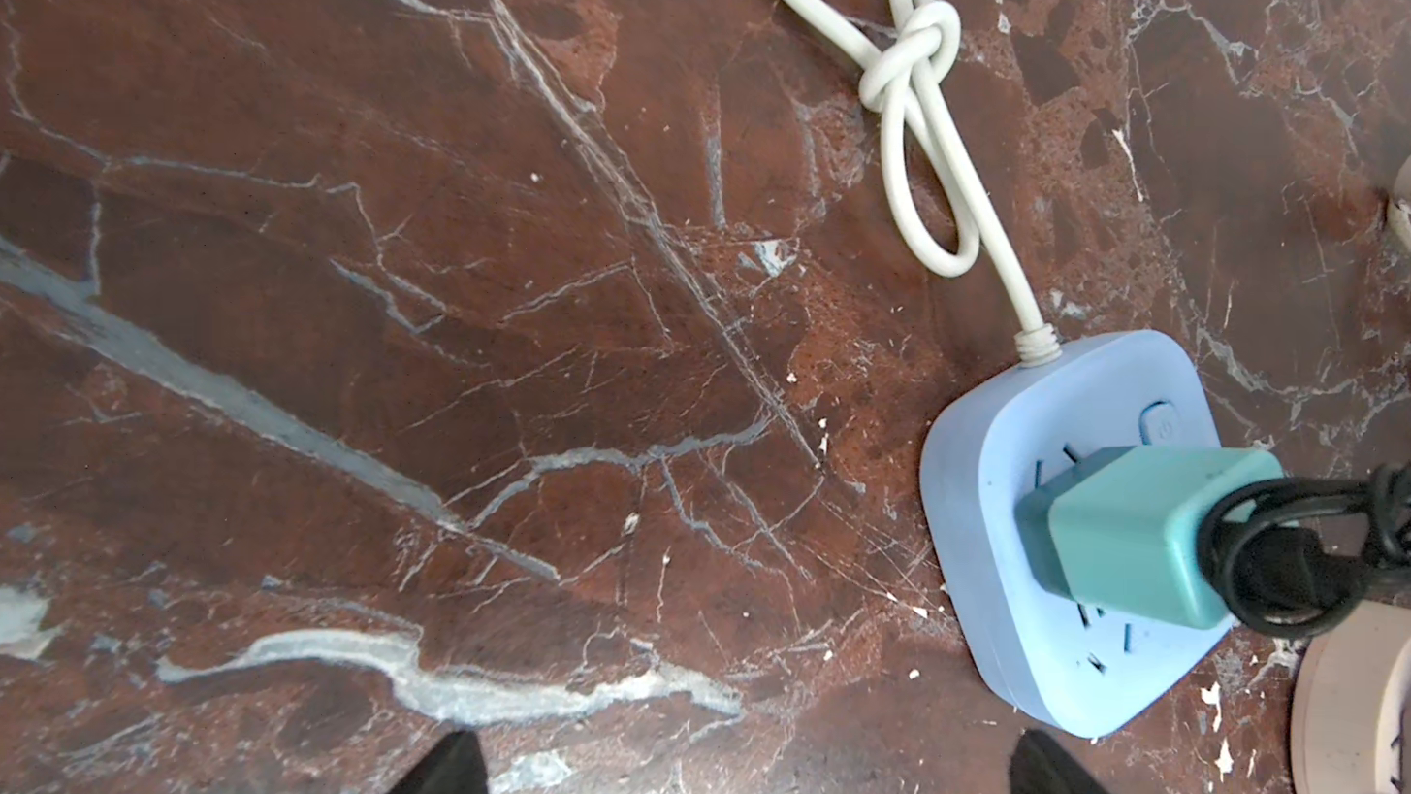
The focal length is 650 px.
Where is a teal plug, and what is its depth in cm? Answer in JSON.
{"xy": [1110, 519], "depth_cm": 14.9}
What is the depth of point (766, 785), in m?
0.177
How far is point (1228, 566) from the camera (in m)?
0.127
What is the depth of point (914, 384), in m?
0.202
